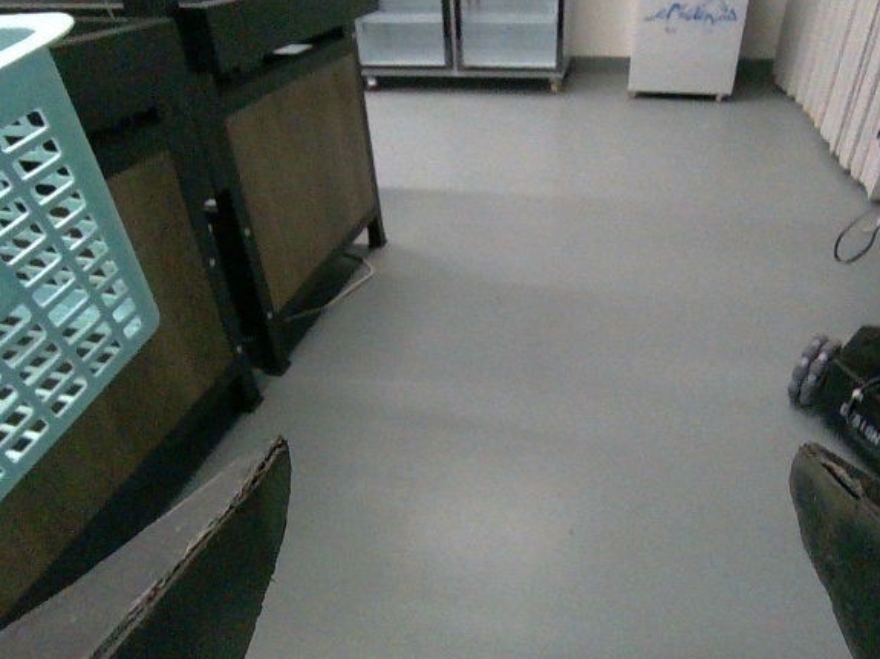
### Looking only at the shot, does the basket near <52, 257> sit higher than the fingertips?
Yes.

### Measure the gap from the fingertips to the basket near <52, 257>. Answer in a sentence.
From the end effector fingertips to the basket near <52, 257> it is 34.1 cm.

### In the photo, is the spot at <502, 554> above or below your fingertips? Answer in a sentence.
In the photo, the spot at <502, 554> is below the fingertips.

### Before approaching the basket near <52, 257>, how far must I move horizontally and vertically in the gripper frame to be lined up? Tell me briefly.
The gripper should go 24.7 cm left and 6.4 cm down.

